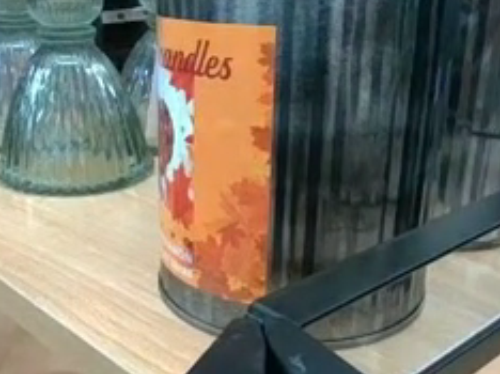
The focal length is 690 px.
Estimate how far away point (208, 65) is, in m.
0.152
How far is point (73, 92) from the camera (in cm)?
27.9
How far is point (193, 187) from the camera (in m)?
0.166
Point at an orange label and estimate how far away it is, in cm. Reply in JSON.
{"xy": [216, 58], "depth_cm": 15.0}
